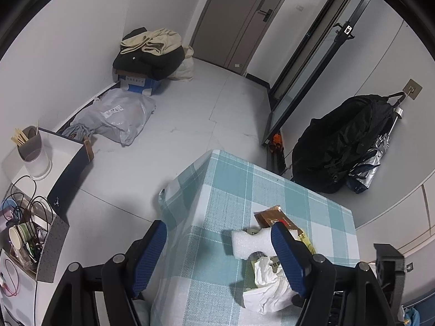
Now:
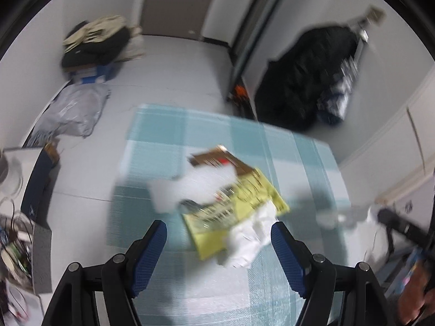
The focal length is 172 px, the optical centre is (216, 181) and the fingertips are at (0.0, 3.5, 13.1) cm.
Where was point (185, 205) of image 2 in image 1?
[254, 254]
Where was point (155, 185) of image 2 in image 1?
[237, 236]
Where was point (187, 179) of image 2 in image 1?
[264, 237]
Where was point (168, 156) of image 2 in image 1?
[237, 208]
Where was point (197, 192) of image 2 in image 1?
[269, 248]
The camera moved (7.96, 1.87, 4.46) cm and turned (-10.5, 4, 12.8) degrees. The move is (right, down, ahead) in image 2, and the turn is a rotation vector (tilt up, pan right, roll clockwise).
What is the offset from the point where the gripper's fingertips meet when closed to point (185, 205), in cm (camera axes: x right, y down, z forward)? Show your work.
Match in image 1: (254, 254)
Lens distortion: small
With the camera's turn undone = (254, 254) rotated by (10.5, -4, -12.8) degrees = (251, 211)
Shift in x = 251 - 185 = 66 px
Pixels from centre = 251 - 216 = 35 px
Depth = (focal length * move right - pixels from centre * move ahead) / shift = (172 * 7.96 - 35 * 4.46) / 66 = (1369.12 - 156.1) / 66 = 1213.02 / 66 = 18.4 cm
Right of the camera = (x - centre x) * depth / focal length = (185 - 216) * 18.4 / 172 = -3.3 cm
Down from the camera = (y - centre y) * depth / focal length = (205 - 181) * 18.4 / 172 = 2.6 cm
Offset = (right, down, depth) - fingertips = (-3.3, 2.6, 18.4) - (0.0, 3.5, 13.1) = (-3.3, -0.9, 5.3) cm
Between the fingers? no
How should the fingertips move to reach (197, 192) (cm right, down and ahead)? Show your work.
Match in image 1: (269, 248)
Lens distortion: too large to triangulate
Depth: about 16.1 cm
Right of the camera = (x - centre x) * depth / focal length = (197 - 216) * 16.1 / 172 = -1.8 cm
Down from the camera = (y - centre y) * depth / focal length = (192 - 181) * 16.1 / 172 = 1.0 cm
Offset = (right, down, depth) - fingertips = (-1.8, 1.0, 16.1) - (0.0, 3.5, 13.1) = (-1.8, -2.5, 3.0) cm
Between the fingers? no
